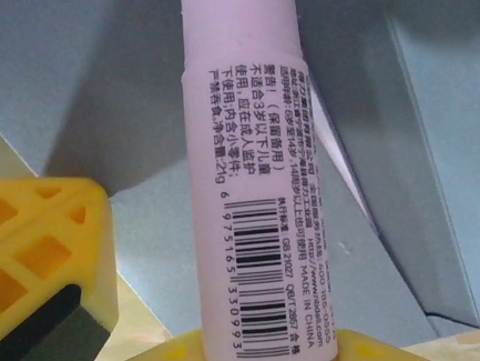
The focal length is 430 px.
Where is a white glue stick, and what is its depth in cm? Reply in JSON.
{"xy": [258, 222], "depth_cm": 7.2}
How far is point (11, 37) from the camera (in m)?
0.11
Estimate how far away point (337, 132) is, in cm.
11.9
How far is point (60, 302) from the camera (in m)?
0.10
